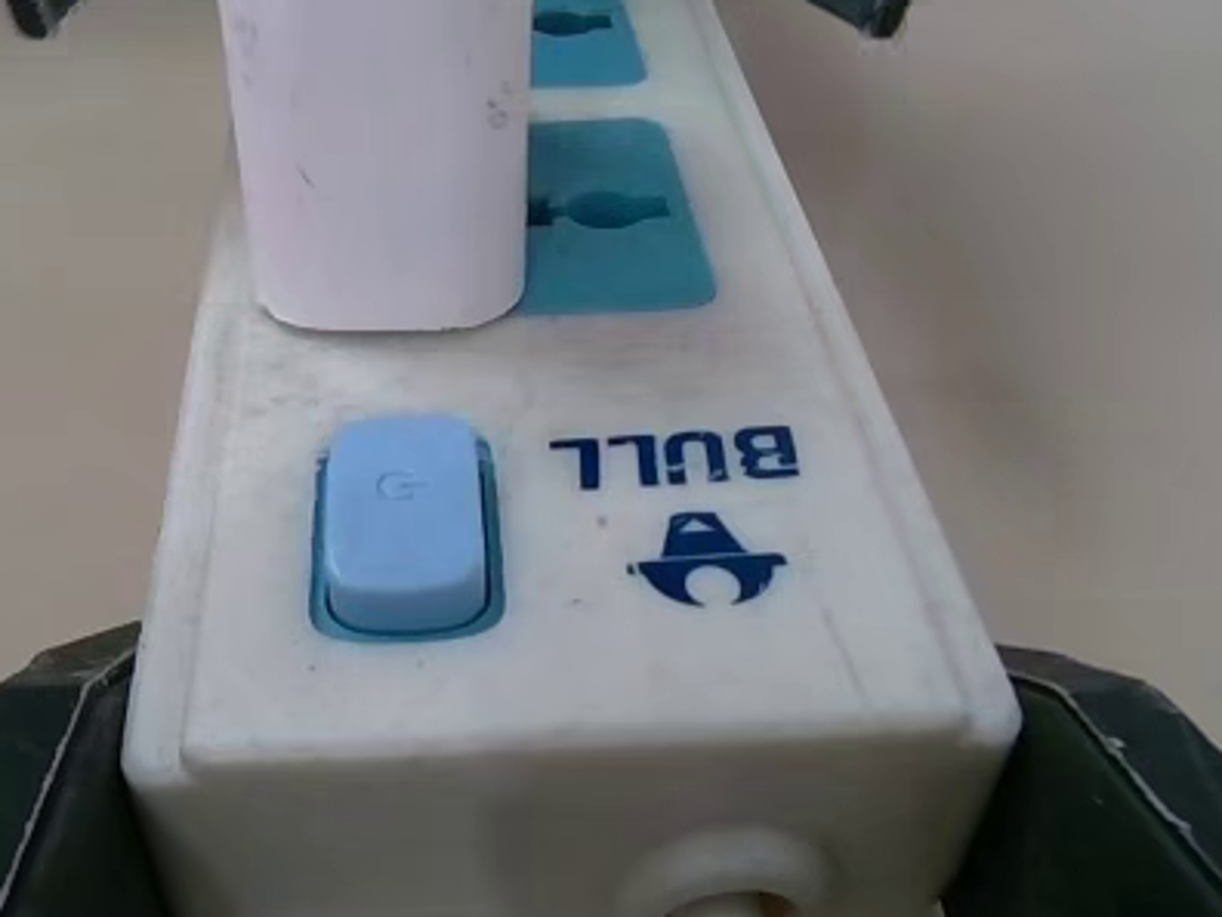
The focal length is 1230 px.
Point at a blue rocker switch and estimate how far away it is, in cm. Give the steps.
Location: (405, 535)
Edge pixels: (322, 524), (486, 524)
Apparent size = 486 − 322 = 164 px
Actual size ≈ 1.0 cm
Distance from the camera = focal length × actual size / apparent size = 1230 × 1.0 / 164 = 7.5 cm
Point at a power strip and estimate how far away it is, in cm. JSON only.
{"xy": [714, 674], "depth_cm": 7.4}
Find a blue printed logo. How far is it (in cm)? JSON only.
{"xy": [698, 541], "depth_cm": 8.1}
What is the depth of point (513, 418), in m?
0.09
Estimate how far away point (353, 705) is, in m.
0.07
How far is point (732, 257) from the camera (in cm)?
10.3
